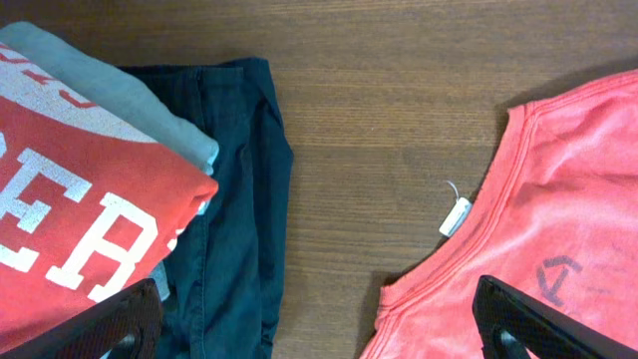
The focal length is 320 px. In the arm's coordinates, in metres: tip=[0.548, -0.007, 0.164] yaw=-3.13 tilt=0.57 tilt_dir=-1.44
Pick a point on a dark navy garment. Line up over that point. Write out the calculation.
Dark navy garment: at (239, 199)
Going straight down, the gripper lands at: (335, 246)
Gap right in the image ≈ -0.068 m
Gap up in the image ≈ 0.035 m
Image right, in the arm's axes = (cos(yaw), sin(yaw)) = (cos(-3.13), sin(-3.13)) = (-1.000, -0.012)
Image up, in the arm's axes = (-sin(yaw), cos(yaw)) = (0.012, -1.000)
Move = gap right × image right + gap up × image up = -0.068 × (-1.000, -0.012) + 0.035 × (0.012, -1.000) = (0.068, -0.034) m
Target = tip + move = (0.548, -0.007) + (0.068, -0.034) = (0.616, -0.041) m
Distance to move = √(0.068² + (-0.034)²) = 0.076 m
Already lined up (within 0.02 m)? 0.076 ≥ 0.02, so no
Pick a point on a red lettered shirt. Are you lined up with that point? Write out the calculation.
Red lettered shirt: at (69, 229)
Going straight down, the gripper lands at: (335, 246)
Gap right in the image ≈ -0.128 m
Gap up in the image ≈ 0.015 m
Image right, in the arm's axes = (cos(yaw), sin(yaw)) = (cos(-3.13), sin(-3.13)) = (-1.000, -0.012)
Image up, in the arm's axes = (-sin(yaw), cos(yaw)) = (0.012, -1.000)
Move = gap right × image right + gap up × image up = -0.128 × (-1.000, -0.012) + 0.015 × (0.012, -1.000) = (0.128, -0.013) m
Target = tip + move = (0.548, -0.007) + (0.128, -0.013) = (0.676, -0.020) m
Distance to move = √(0.128² + (-0.013)²) = 0.129 m
Lined up (within 0.02 m)? 0.129 ≥ 0.02, so no
